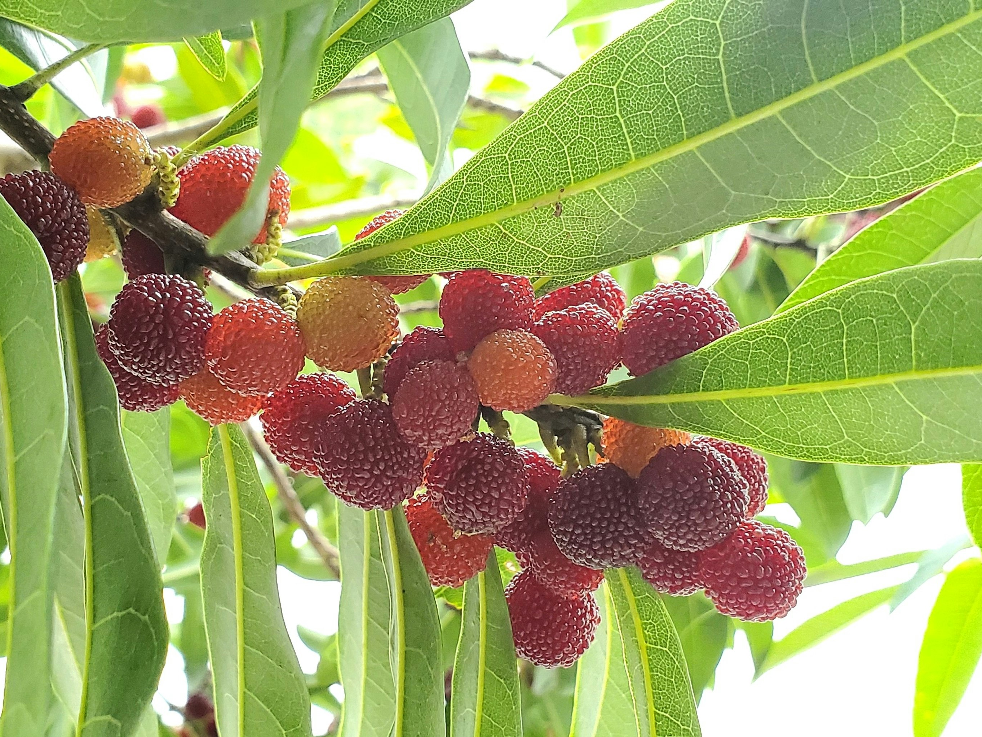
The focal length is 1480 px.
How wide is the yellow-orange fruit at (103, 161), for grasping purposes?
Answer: 13 millimeters
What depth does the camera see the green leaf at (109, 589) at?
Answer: 189 millimeters
